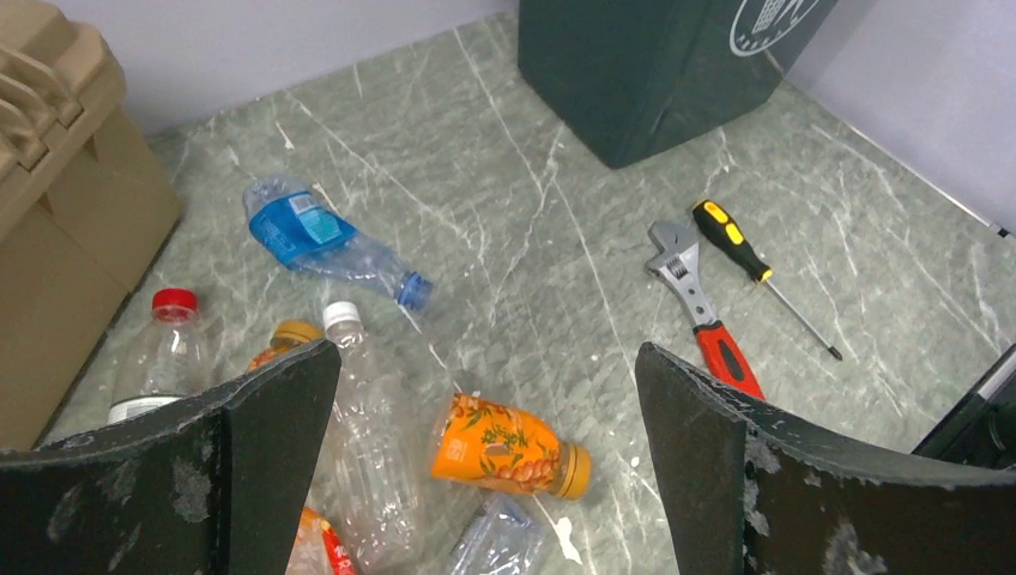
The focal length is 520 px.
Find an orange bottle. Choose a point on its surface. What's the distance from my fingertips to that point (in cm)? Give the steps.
Where the fingertips would meet: at (485, 351), depth ≈ 14.9 cm
Orange bottle: at (502, 454), depth ≈ 35.2 cm
Ahead = object depth − fingertip depth = 35.2 − 14.9 = 20.3 cm
Right of the fingertips ≈ 0.3 cm
Down from the fingertips ≈ 9.4 cm
Distance = √(ahead² + right² + down²) = √(20.3² + 0.3² + 9.4²) = 22.4 cm
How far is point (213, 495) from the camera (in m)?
0.087
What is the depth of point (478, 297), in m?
0.490
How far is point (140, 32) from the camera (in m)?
0.496
